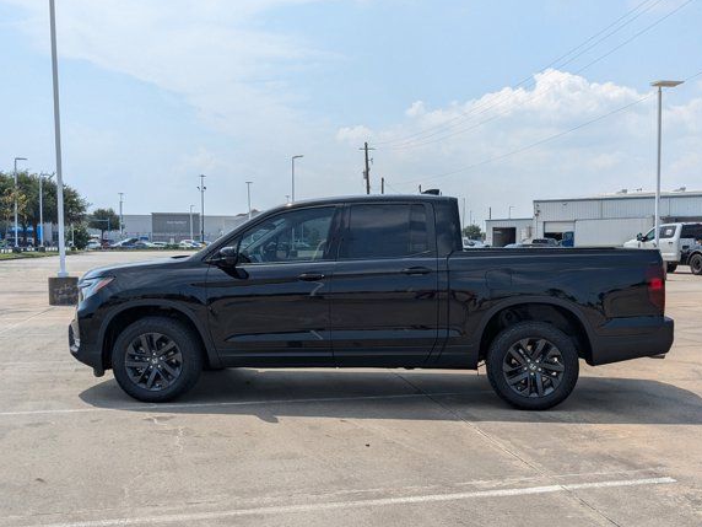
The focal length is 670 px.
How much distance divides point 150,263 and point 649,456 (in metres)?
4.85

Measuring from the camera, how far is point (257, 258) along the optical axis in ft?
21.5

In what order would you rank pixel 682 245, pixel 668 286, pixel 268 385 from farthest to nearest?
pixel 682 245 > pixel 668 286 > pixel 268 385

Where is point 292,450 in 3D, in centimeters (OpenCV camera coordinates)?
(-46, 147, 526)

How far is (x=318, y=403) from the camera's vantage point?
671 centimetres

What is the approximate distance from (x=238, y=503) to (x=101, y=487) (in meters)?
0.99

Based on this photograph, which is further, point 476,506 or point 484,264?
point 484,264

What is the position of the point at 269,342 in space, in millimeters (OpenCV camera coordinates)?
(-786, 757, 6448)

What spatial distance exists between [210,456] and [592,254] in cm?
399

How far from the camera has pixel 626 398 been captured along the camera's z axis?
6.94m

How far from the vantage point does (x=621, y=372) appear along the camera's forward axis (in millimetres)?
8236

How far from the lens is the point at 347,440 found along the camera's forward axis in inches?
216

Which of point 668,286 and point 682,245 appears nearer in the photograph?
point 668,286

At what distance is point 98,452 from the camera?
520cm

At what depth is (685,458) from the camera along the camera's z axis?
200 inches

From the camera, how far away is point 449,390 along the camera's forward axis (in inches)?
287

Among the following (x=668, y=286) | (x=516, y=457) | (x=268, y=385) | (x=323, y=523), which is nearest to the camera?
(x=323, y=523)

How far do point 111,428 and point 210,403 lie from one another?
3.64 feet

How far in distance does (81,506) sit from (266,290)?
270cm

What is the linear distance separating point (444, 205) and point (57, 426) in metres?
4.09

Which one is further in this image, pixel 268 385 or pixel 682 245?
pixel 682 245

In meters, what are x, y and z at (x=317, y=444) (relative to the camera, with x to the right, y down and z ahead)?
(-0.27, 1.46, 5.41)

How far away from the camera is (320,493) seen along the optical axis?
14.5 ft
